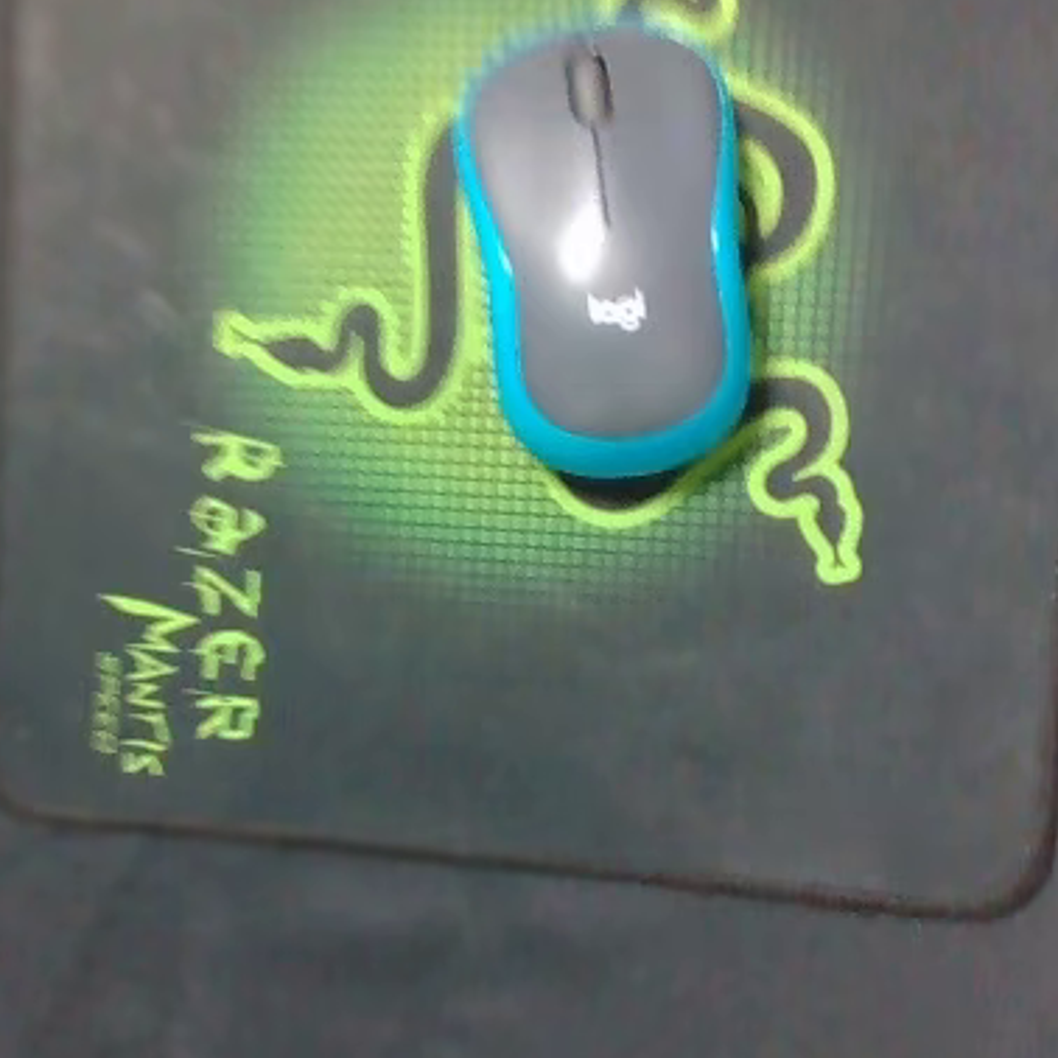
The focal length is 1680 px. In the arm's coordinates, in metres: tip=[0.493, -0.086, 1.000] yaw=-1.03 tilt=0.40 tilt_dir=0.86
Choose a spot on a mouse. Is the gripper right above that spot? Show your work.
Mouse: at (603, 250)
Where the gripper would land: (562, 680)
Offset right in the image ≈ 0.010 m
Offset up in the image ≈ 0.093 m
Image right, in the arm's axes = (cos(yaw), sin(yaw)) = (cos(-1.03), sin(-1.03)) = (0.515, -0.857)
Image up, in the arm's axes = (-sin(yaw), cos(yaw)) = (0.857, 0.515)
Move = offset right × image right + offset up × image up = 0.010 × (0.515, -0.857) + 0.093 × (0.857, 0.515) = (0.085, 0.039) m
New position = tip + move = (0.493, -0.086) + (0.085, 0.039) = (0.578, -0.047) m
Length of the move = √(0.085² + 0.039²) = 0.094 m
Lined up (within 0.02 m)? 0.094 ≥ 0.02, so no
